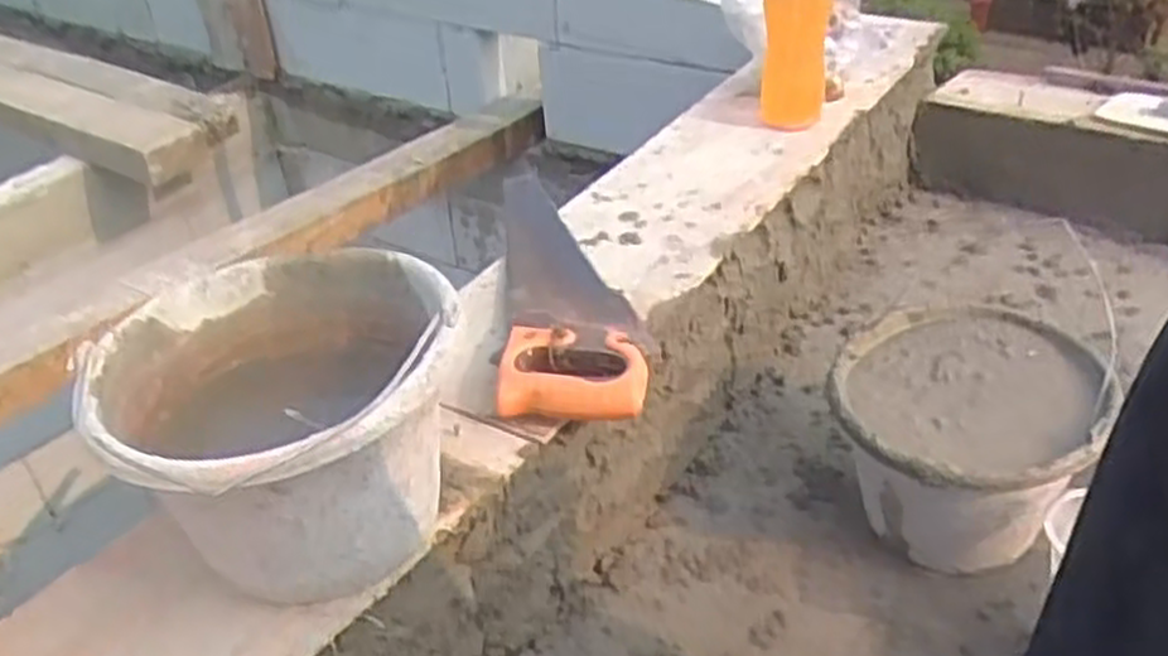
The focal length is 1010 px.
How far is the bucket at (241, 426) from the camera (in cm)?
66.7
